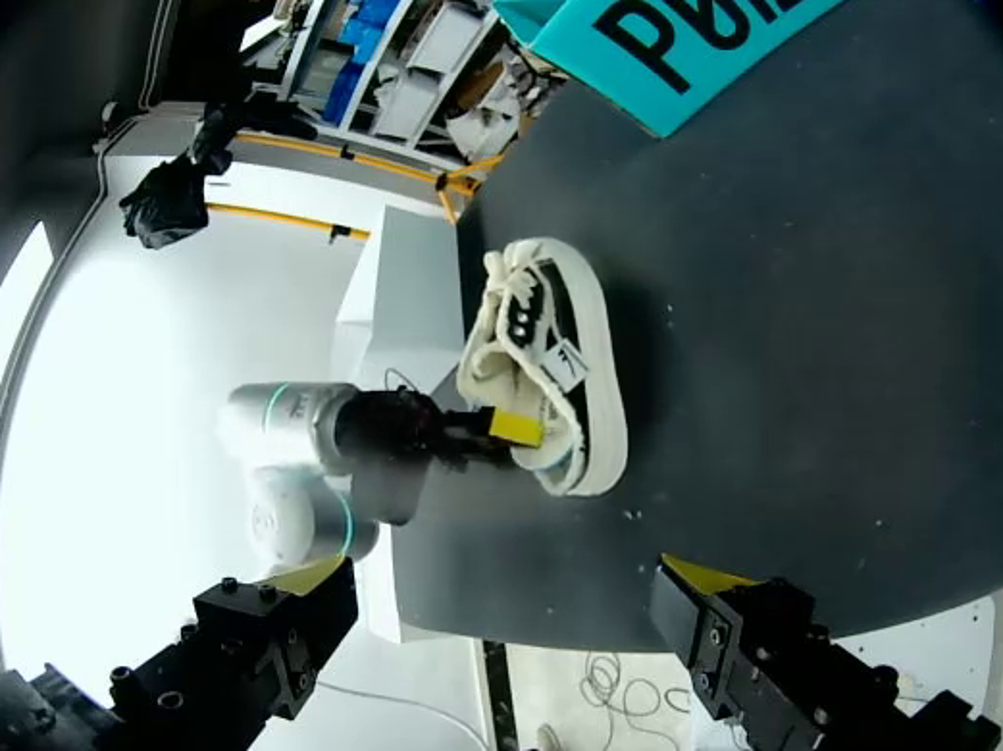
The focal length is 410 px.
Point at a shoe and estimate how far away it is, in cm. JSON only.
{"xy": [540, 364], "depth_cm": 30.0}
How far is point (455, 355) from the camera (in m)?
0.58
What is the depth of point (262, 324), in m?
1.53
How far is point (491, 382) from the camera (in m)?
0.35
